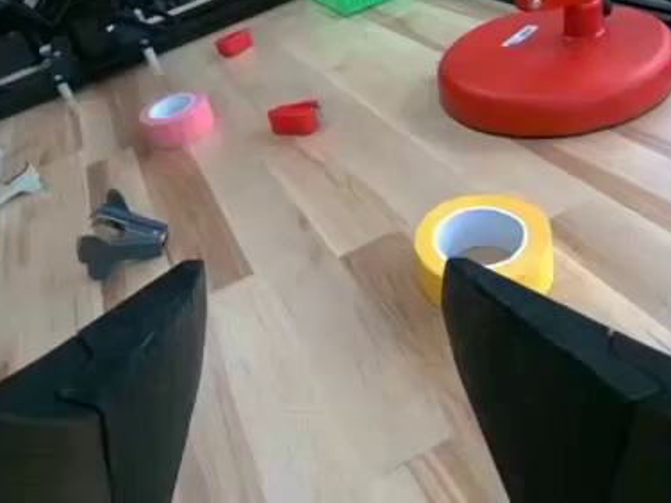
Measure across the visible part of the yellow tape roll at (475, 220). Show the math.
True span: about 5.8 cm
Edges: (416, 255), (551, 239)
Apparent span = sqrt((551 - 416)^2 + (255 - 239)^2) = 136 px
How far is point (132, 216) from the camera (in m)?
0.377
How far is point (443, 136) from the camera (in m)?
0.385
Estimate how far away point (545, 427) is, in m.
0.074
